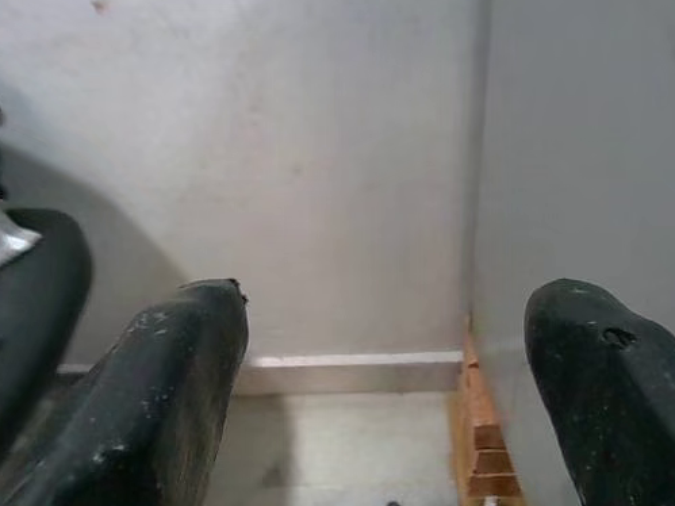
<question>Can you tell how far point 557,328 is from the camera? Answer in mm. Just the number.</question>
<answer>86</answer>
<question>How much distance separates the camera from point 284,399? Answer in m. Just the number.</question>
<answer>0.997</answer>
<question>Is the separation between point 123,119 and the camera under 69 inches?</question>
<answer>yes</answer>
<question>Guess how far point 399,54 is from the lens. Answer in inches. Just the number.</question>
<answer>25.3</answer>
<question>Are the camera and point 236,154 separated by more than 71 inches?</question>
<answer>no</answer>
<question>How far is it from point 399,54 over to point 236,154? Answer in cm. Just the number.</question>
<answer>24.4</answer>
